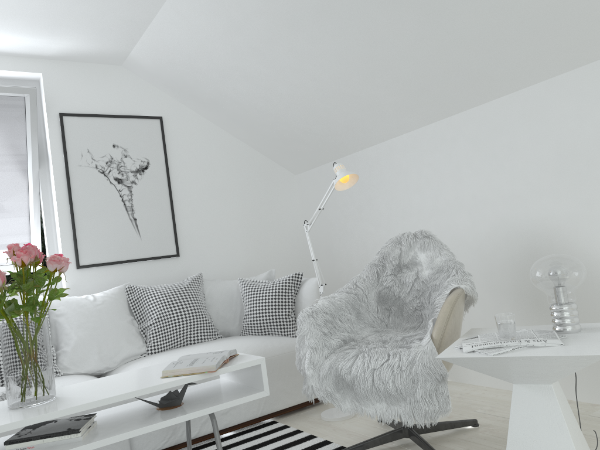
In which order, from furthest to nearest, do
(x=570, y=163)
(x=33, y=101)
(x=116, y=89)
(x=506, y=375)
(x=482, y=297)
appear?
(x=116, y=89)
(x=33, y=101)
(x=482, y=297)
(x=570, y=163)
(x=506, y=375)

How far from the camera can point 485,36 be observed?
2.49 m

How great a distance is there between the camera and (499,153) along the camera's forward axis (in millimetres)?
2874

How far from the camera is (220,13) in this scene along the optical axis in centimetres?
296

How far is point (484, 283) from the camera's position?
303 cm

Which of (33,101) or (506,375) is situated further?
(33,101)

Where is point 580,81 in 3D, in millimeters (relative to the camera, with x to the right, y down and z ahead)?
(1339, -687, 2481)

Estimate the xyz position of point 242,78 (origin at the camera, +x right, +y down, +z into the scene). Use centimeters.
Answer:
(-38, -98, 348)

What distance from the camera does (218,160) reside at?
13.7 ft

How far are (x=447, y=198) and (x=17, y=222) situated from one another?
9.62 feet

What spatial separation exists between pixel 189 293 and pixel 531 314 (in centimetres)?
204

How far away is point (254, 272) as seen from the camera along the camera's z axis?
4.22m

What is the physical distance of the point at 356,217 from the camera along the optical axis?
3929 mm

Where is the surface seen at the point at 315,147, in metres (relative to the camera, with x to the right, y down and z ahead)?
(0.12, -0.59, 4.01)

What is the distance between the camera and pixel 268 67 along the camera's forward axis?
327 cm

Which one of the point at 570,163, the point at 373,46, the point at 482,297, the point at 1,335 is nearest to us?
the point at 1,335

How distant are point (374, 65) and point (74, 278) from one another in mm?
2369

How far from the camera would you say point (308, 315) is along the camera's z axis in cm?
240

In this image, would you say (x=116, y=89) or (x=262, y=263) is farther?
(x=262, y=263)

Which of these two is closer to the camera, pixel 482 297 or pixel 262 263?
pixel 482 297

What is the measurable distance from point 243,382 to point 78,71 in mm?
2581

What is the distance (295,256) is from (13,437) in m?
2.82

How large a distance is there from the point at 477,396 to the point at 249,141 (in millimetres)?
2555
